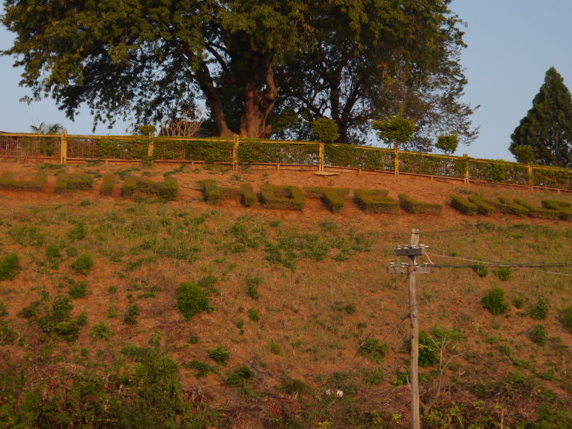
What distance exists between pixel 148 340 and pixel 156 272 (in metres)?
3.18

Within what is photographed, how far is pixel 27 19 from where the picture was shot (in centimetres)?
3245

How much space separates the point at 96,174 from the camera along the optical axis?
94.4ft

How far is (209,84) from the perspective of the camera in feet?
118

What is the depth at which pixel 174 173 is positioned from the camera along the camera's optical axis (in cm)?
2950

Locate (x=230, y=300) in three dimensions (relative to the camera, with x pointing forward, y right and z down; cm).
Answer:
(2139, -172, 269)

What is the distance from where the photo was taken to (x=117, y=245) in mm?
23226

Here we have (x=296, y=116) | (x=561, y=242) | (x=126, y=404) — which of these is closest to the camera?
(x=126, y=404)

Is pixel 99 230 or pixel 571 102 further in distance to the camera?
pixel 571 102

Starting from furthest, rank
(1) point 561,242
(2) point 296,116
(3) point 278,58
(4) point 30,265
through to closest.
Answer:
(2) point 296,116, (3) point 278,58, (1) point 561,242, (4) point 30,265

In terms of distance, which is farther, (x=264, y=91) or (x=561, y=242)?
(x=264, y=91)

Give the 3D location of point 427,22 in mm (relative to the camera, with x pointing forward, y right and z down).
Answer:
(34980, 7250, -9836)

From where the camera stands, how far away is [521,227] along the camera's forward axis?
27.8 meters

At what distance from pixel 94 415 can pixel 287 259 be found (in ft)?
31.6

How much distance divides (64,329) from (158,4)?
1857 centimetres

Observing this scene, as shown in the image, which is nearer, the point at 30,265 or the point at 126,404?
the point at 126,404

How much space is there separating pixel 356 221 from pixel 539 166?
498 inches

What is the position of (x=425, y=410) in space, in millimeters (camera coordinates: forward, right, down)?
(17126, 3474, 4882)

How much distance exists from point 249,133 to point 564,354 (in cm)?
1988

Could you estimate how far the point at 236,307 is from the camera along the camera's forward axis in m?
21.1

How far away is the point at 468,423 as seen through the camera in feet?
55.0

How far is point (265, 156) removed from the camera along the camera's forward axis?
1215 inches

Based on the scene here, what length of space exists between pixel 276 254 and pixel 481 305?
7053 mm
